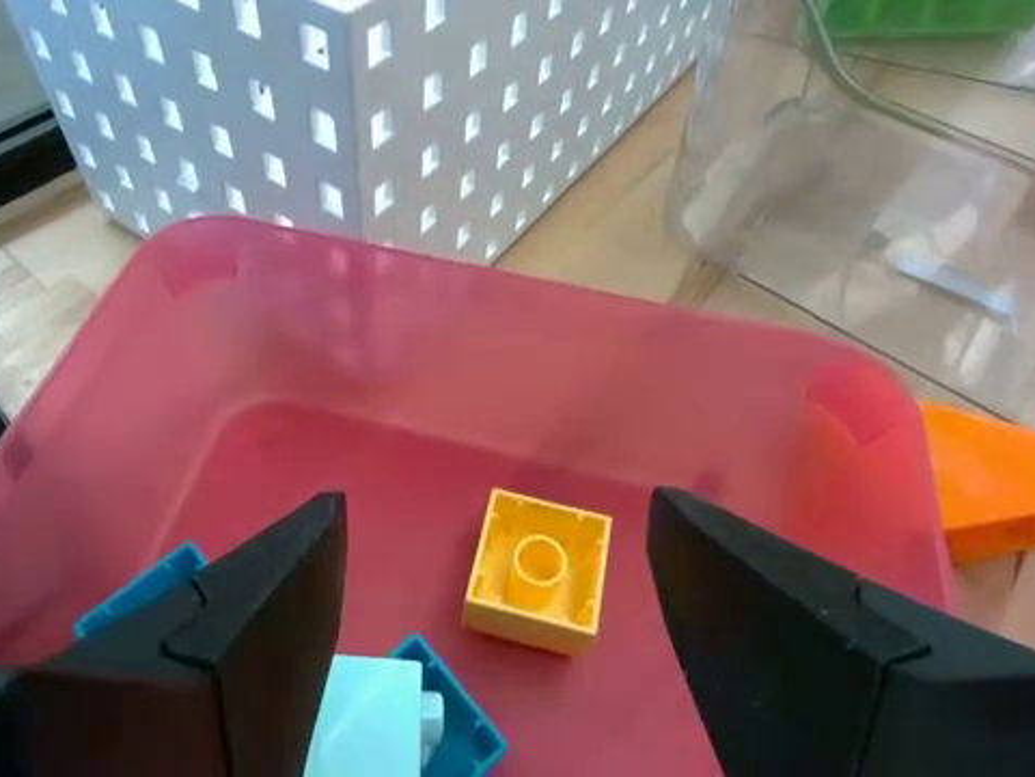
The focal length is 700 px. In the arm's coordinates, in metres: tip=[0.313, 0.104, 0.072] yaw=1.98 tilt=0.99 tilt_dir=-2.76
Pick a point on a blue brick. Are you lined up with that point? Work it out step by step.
Blue brick: pixel (389, 691)
Going straight down, the gripper lands at: (465, 671)
Error right in the image ≈ -0.017 m
Error up in the image ≈ -0.020 m
Image right, in the arm's axes = (cos(yaw), sin(yaw)) = (cos(1.98), sin(1.98)) = (-0.398, 0.917)
Image up, in the arm's axes = (-sin(yaw), cos(yaw)) = (-0.917, -0.398)
Move = error right * image right + error up * image up = -0.017 * (-0.398, 0.917) + (-0.020) * (-0.917, -0.398) = (0.025, -0.008) m
Goal = tip + move = (0.313, 0.104) + (0.025, -0.008) = (0.338, 0.096) m
Distance to move = sqrt(0.025^2 + (-0.008)^2) = 0.026 m
Lined up (within 0.02 m)? 0.026 >= 0.02, so no
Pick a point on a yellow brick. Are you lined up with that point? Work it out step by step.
Yellow brick: pixel (540, 570)
Going straight down, the gripper lands at: (465, 671)
Error right in the image ≈ 0.018 m
Error up in the image ≈ 0.019 m
Image right, in the arm's axes = (cos(yaw), sin(yaw)) = (cos(1.98), sin(1.98)) = (-0.398, 0.917)
Image up, in the arm's axes = (-sin(yaw), cos(yaw)) = (-0.917, -0.398)
Move = error right * image right + error up * image up = 0.018 * (-0.398, 0.917) + 0.019 * (-0.917, -0.398) = (-0.025, 0.009) m
Goal = tip + move = (0.313, 0.104) + (-0.025, 0.009) = (0.288, 0.113) m
Distance to move = sqrt((-0.025)^2 + 0.009^2) = 0.027 m
Lined up (within 0.02 m)? 0.027 >= 0.02, so no
